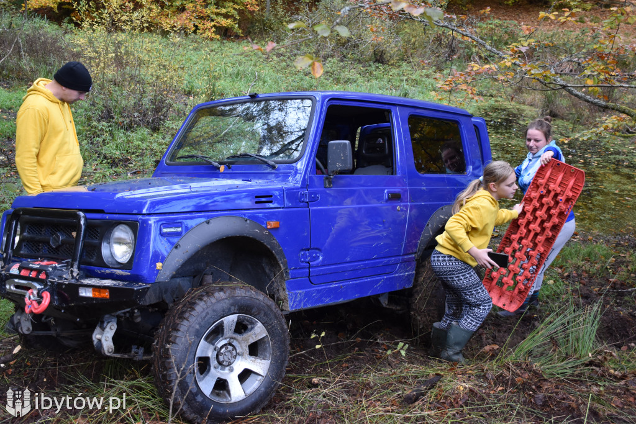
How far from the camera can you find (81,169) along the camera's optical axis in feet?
13.1

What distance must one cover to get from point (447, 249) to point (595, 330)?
1400 mm

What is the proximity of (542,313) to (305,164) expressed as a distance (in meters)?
2.80

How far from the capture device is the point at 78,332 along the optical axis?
295 cm

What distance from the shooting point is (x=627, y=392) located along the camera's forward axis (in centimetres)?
320

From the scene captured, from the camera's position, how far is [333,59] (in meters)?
14.5

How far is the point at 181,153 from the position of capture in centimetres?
400

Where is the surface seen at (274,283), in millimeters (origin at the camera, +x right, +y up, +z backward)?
(-279, -462, -3168)

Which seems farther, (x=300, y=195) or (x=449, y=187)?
(x=449, y=187)

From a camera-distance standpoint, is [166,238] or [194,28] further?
[194,28]

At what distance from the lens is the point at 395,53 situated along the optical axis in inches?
647

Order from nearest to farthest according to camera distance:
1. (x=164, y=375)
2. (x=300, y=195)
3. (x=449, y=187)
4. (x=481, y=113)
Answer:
(x=164, y=375), (x=300, y=195), (x=449, y=187), (x=481, y=113)

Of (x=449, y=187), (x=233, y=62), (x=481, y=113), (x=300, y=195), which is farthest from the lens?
(x=233, y=62)

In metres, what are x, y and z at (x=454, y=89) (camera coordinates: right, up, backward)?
(2.02, 1.81, -7.24)

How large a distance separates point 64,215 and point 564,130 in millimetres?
11192

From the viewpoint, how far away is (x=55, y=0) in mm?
16328

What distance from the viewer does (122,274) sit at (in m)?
2.49

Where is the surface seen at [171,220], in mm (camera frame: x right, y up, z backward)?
(-772, -46, -2584)

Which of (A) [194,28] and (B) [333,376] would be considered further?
(A) [194,28]

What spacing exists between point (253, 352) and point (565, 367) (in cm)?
223

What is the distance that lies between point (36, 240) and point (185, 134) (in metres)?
1.59

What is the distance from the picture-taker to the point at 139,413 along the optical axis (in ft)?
8.79

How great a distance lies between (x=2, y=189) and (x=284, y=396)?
17.1 feet
